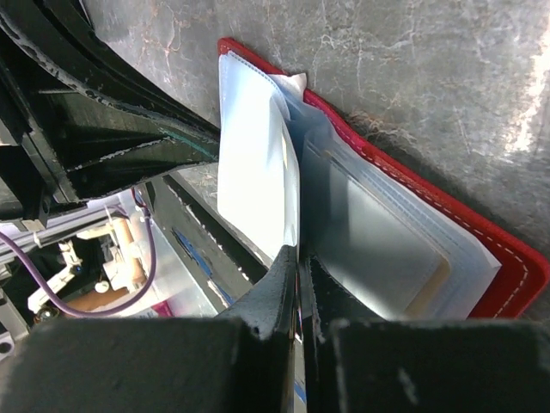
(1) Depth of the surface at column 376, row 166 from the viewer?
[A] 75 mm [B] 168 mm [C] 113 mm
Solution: C
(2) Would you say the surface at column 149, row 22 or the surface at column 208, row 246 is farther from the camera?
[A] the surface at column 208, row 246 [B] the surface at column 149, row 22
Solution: A
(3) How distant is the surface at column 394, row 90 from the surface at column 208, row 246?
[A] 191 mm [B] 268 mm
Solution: B
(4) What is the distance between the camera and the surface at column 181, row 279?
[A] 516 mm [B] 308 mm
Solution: A
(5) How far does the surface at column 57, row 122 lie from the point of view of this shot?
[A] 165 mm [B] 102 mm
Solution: A
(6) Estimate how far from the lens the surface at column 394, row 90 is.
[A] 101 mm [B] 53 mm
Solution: A
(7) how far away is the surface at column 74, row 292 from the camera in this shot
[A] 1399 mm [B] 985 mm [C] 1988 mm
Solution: A
